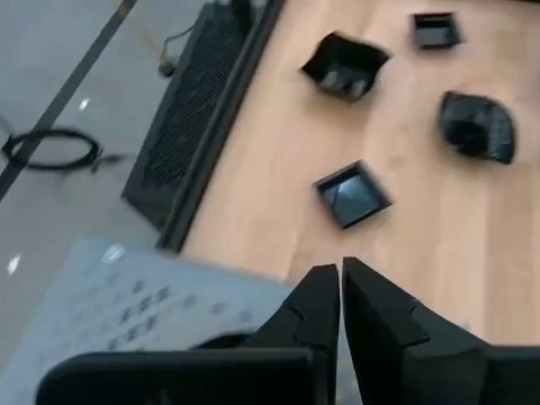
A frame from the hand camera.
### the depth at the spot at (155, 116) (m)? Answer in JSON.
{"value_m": 0.804}

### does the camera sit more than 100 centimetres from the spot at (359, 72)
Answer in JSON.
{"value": false}

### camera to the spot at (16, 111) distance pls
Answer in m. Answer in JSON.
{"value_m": 1.635}

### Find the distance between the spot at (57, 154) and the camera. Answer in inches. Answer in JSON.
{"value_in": 58.1}

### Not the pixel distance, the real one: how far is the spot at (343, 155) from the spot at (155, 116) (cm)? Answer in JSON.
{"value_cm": 52.7}

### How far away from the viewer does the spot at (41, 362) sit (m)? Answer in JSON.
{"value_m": 0.196}

